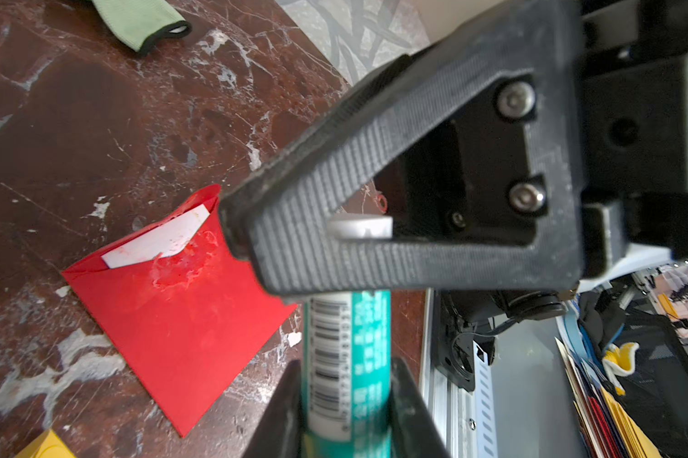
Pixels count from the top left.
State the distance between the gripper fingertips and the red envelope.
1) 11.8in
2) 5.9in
2
